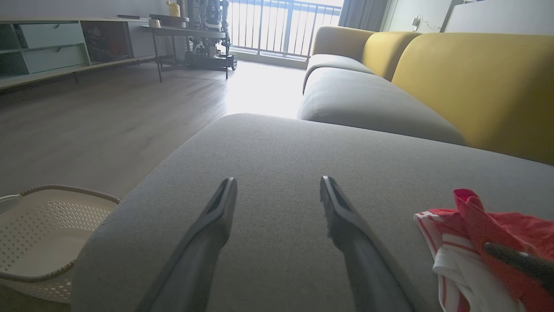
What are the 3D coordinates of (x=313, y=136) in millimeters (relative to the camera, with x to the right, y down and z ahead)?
(76, -61, 446)

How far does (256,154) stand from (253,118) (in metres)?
0.20

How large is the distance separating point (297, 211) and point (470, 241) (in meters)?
0.19

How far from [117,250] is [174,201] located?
7.8 centimetres

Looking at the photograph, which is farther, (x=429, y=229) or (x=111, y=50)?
(x=111, y=50)

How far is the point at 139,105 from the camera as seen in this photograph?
147.8cm

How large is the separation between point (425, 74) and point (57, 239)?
65.60 inches

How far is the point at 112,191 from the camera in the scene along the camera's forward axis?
2.541ft

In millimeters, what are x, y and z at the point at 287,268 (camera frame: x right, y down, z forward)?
(10, 105, 214)

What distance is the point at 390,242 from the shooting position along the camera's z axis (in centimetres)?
24.2

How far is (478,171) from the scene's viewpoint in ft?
1.26

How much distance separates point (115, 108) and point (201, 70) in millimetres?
1501

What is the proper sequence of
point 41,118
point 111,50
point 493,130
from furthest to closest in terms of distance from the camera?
point 111,50
point 41,118
point 493,130

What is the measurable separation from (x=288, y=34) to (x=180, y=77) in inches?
90.73

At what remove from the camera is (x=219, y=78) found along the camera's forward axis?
2.38 metres

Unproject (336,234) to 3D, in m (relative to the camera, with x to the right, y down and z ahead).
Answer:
(0.024, 0.027, 0.083)

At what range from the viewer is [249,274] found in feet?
0.68

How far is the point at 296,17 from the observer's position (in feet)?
11.47

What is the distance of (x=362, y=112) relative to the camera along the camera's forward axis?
72.3cm

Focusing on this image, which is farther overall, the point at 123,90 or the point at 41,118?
the point at 123,90

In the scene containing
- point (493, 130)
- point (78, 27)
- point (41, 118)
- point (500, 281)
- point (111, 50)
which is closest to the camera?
point (500, 281)

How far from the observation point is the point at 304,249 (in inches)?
9.04

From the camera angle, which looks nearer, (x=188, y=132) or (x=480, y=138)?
(x=480, y=138)
